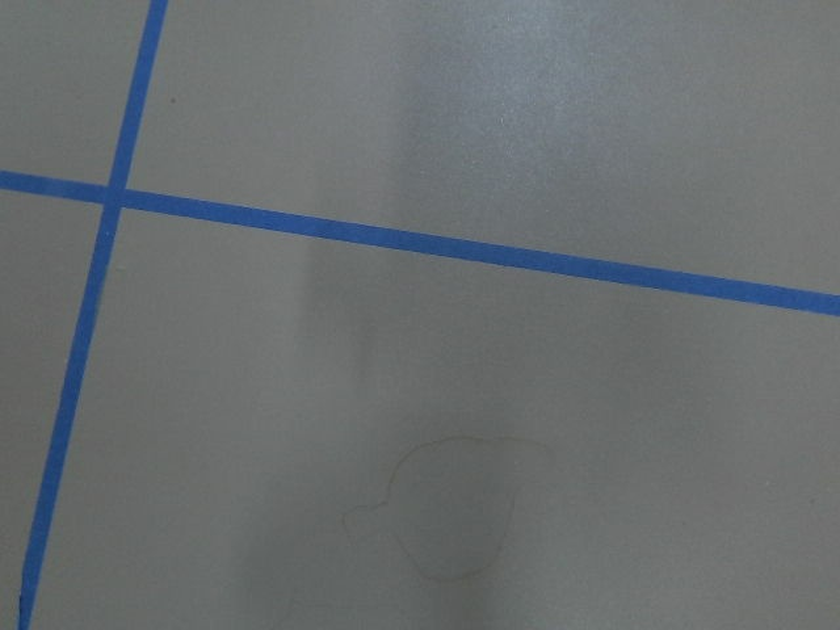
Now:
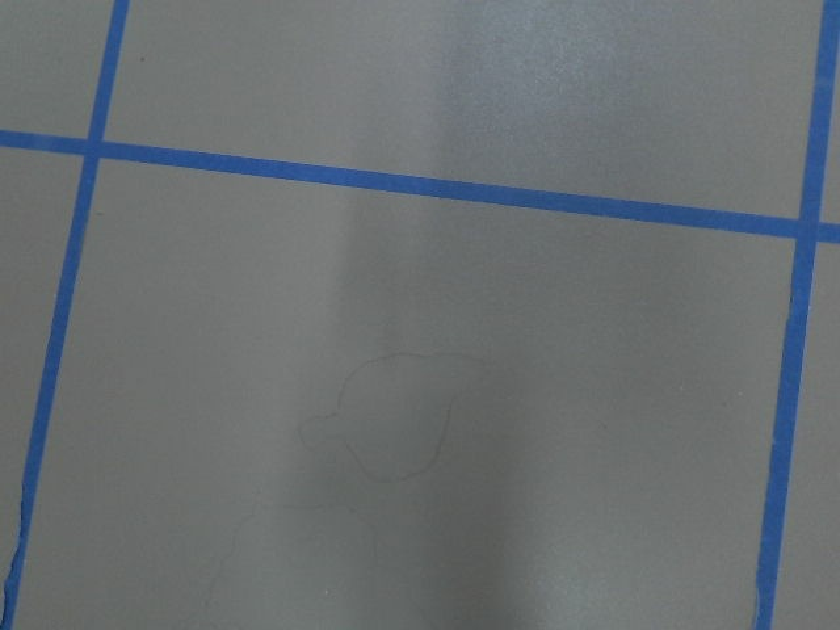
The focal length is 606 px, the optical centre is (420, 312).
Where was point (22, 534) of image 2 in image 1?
out of view
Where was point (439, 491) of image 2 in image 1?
[500, 592]
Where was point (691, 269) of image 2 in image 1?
[776, 353]
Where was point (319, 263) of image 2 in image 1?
[368, 333]
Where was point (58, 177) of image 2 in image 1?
[73, 228]
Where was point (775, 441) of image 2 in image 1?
out of view
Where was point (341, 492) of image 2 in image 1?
[390, 592]
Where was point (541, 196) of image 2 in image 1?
[614, 267]
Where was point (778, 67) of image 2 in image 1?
out of view
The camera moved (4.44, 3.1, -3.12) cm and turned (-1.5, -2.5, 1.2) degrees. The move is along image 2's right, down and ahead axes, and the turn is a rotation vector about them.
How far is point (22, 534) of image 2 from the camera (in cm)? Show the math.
Same point in image 1: out of view, so can't triangulate
Estimated depth: about 35.3 cm
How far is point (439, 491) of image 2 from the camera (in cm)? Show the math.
Same point in image 1: (500, 592)
Lens distortion: small
With the camera's turn undone = (500, 592) rotated by (1.5, 2.5, -1.2) degrees = (532, 573)
Parallax in x = 532 - 439 = 93 px
Pixels from centre = 532 - 420 = 112 px
Depth = (focal length * move right - pixels from centre * move ahead) / parallax = (606 * 4.44 - 112 * (-3.12)) / 93 = (2690.64 - (-349.44)) / 93 = 3040.08 / 93 = 32.7 cm
